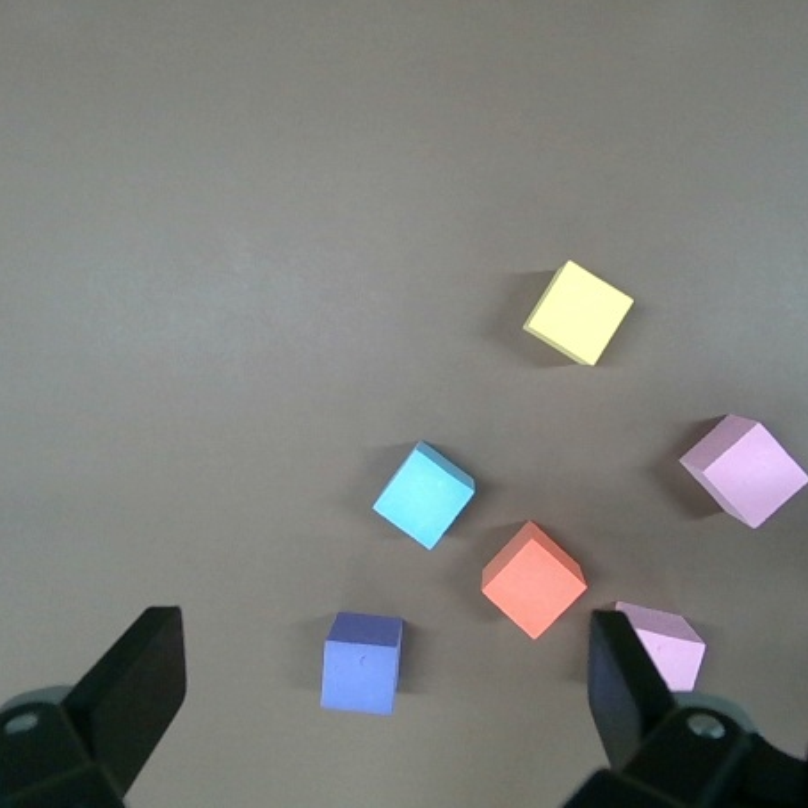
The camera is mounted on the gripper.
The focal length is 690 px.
[INFO] range to the orange block at column 533, row 581 from gripper tips: 416 mm.
[INFO] required lateral move for the blue block at column 429, row 488: Right.
[INFO] fingertip approach distance the blue block at column 429, row 488: 392 mm.
